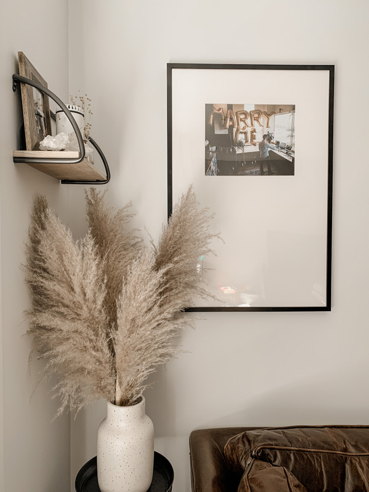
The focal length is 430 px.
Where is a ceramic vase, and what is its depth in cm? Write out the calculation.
Pixel: (66, 122)
Endpoints: (56, 121), (84, 118)
Apparent size = √((84 − 56)² + (121 − 118)²) = 28 px
Real size ≈ 9.2 cm
Distance from the camera = focal length × real size / apparent size = 430 × 9.2 / 28 = 141.3 cm
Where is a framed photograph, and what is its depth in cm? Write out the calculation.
Pixel: (258, 179)
Endpoints: (237, 65), (279, 310)
Apparent size = √((279 − 237)² + (310 − 65)²) = 249 px
Real size ≈ 101.9 cm
Distance from the camera = focal length × real size / apparent size = 430 × 101.9 / 249 = 176.0 cm
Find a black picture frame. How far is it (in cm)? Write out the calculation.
Pixel: (330, 173)
Endpoints: (231, 64), (299, 311)
Apparent size = √((299 − 231)² + (311 − 64)²) = 256 px
Real size ≈ 104.5 cm
Distance from the camera = focal length × real size / apparent size = 430 × 104.5 / 256 = 175.5 cm
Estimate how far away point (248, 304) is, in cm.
178.8
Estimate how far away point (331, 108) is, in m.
1.764
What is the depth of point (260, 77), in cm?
175.2
